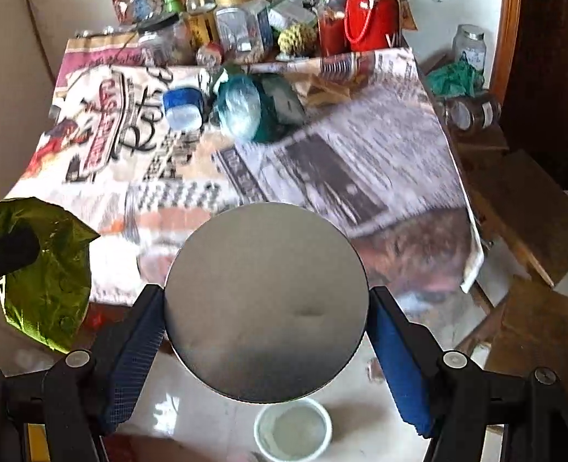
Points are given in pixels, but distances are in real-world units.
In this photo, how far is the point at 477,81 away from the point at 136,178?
0.84 meters

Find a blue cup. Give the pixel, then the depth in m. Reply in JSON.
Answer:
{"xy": [181, 102], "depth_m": 0.457}

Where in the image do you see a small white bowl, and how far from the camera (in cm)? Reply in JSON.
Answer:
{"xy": [292, 429], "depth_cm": 82.3}

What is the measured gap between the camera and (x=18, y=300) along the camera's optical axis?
0.13 m

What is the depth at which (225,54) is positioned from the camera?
62.4cm

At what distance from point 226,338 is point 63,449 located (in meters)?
0.06

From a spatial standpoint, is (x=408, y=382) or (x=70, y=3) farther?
(x=70, y=3)

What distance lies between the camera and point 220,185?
0.41 metres

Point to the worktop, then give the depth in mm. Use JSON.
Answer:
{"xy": [381, 151], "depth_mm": 412}

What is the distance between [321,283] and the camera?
0.11 metres

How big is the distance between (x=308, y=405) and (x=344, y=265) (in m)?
0.84

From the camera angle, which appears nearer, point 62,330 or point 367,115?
point 62,330

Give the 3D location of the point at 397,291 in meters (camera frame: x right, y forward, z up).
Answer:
(0.131, 0.367, -0.070)

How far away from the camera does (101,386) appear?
0.217 feet

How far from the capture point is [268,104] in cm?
43.0

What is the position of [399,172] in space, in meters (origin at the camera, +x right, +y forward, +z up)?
(0.140, 0.385, 0.068)

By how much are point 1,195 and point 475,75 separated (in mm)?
1447

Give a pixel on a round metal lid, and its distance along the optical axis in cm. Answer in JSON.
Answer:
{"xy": [266, 302], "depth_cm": 10.8}

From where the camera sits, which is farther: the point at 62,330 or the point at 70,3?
the point at 70,3

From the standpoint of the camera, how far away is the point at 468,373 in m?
0.07

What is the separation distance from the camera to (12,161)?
0.82m

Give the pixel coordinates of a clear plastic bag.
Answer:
(239, 107)
